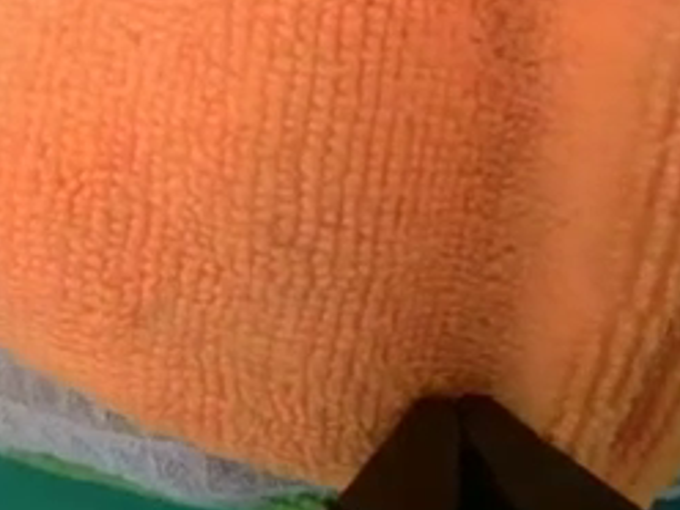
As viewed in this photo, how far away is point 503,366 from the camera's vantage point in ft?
0.34

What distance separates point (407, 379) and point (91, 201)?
4.2cm

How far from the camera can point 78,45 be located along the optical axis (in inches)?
4.11

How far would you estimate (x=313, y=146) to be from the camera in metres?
0.10

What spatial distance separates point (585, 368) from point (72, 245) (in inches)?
2.41

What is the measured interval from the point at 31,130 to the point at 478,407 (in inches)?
2.41

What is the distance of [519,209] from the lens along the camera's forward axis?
0.10 metres

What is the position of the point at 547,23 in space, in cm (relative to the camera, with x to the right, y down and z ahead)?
(2.3, -2.5, 9.6)

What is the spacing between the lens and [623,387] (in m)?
0.10

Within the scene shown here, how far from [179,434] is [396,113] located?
49 millimetres

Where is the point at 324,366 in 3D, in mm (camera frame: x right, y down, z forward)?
(-2, 13, 106)

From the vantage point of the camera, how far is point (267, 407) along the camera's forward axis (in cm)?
10.8

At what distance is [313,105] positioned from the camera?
98 millimetres

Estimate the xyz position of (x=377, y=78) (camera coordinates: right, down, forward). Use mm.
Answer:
(4, -19, 98)

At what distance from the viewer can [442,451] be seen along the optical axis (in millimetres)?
87

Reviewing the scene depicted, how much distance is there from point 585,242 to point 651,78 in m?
0.02

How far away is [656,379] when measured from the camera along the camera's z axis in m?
0.10
